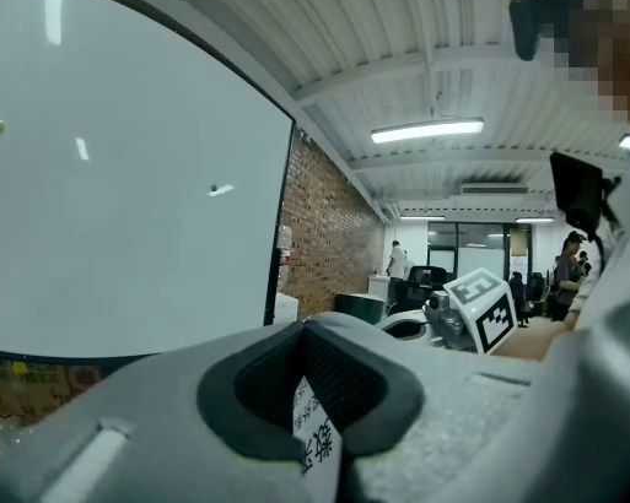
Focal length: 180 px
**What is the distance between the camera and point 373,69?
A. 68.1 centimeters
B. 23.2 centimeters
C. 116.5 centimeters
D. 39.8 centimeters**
C

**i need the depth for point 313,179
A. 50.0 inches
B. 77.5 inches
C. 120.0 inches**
B

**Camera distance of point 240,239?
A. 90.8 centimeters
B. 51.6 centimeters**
B

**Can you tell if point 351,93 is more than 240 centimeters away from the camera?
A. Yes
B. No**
B

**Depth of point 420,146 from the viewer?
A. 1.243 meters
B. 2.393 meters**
B

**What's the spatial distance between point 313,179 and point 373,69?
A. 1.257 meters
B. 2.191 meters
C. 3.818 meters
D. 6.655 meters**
A

